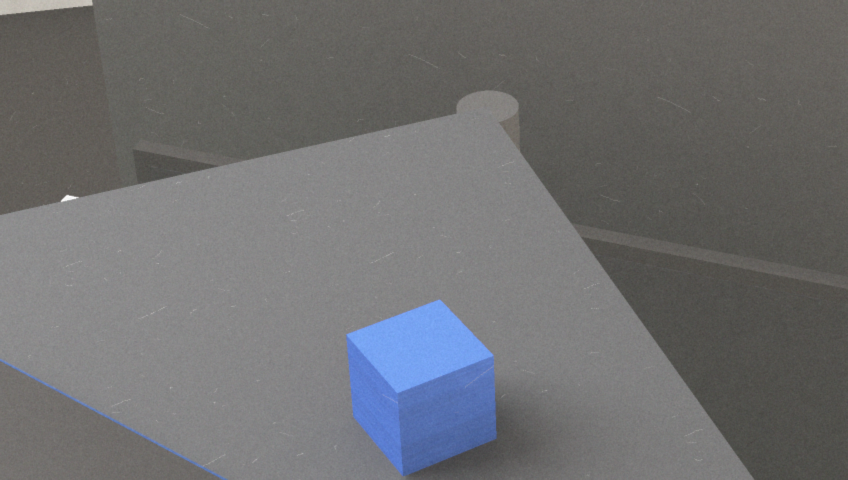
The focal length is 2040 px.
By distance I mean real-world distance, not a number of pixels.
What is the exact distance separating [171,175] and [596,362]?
437mm

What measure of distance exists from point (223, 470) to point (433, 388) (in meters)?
0.062

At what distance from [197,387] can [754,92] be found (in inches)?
20.72

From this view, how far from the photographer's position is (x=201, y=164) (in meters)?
0.954

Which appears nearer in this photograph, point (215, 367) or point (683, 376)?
point (215, 367)

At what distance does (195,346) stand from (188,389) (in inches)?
0.75

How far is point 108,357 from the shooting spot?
578mm

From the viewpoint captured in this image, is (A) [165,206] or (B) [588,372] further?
(A) [165,206]

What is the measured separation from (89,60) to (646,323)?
289.3cm

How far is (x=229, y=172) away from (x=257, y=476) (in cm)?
14.6

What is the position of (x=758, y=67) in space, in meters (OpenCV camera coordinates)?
(0.166, -0.086, 1.016)

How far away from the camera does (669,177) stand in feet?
3.526

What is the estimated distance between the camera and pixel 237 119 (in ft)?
3.841

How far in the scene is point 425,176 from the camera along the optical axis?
0.645 metres

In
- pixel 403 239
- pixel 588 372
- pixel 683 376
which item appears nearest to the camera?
pixel 588 372

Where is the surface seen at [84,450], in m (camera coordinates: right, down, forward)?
(-0.089, 0.055, 0.533)

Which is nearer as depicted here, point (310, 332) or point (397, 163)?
point (310, 332)

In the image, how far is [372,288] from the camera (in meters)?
0.598

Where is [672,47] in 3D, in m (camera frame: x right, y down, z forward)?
(0.125, -0.097, 1.029)

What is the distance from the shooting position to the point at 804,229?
105.9 centimetres

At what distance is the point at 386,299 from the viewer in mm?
594

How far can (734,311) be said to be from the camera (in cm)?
88.0

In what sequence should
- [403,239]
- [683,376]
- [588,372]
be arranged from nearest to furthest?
1. [588,372]
2. [403,239]
3. [683,376]
